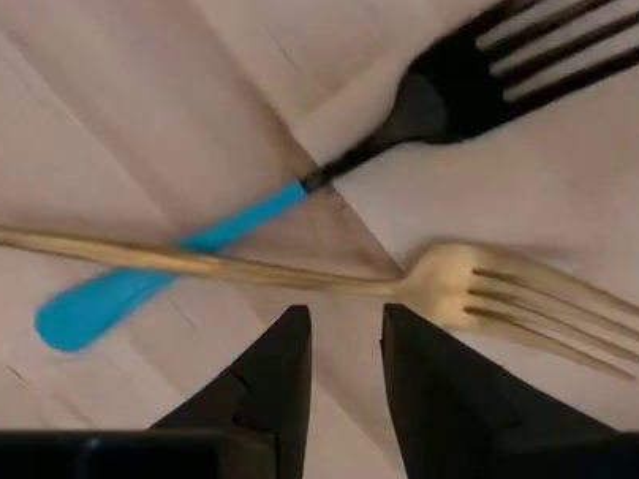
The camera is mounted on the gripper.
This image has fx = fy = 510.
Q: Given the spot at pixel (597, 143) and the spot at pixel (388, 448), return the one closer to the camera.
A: The spot at pixel (597, 143)
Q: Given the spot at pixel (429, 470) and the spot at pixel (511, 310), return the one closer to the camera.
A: The spot at pixel (429, 470)
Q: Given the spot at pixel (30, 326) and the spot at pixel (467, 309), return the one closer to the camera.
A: The spot at pixel (467, 309)
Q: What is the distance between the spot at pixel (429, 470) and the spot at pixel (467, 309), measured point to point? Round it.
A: Approx. 7 centimetres
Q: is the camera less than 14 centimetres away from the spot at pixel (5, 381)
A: No
